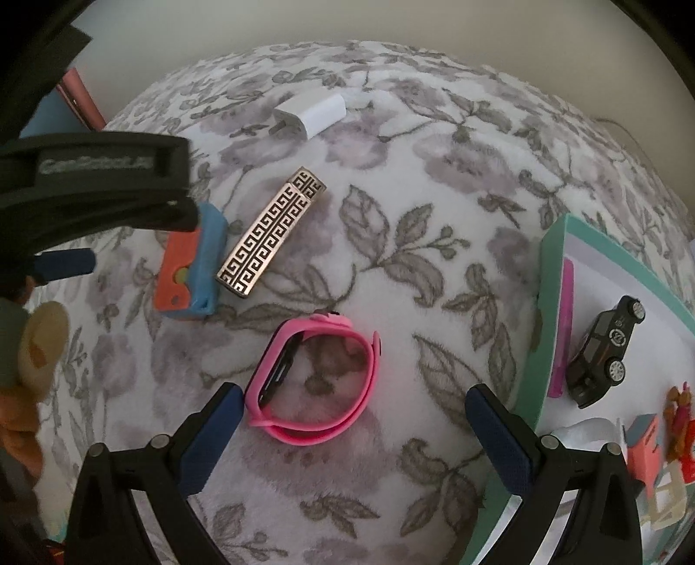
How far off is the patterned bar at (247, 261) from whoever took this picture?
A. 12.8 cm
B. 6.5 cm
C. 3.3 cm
A

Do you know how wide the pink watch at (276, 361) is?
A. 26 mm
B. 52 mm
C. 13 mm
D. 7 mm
B

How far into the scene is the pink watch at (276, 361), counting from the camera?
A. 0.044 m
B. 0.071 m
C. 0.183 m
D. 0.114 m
D

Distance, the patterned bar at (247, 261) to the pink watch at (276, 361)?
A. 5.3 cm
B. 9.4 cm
A

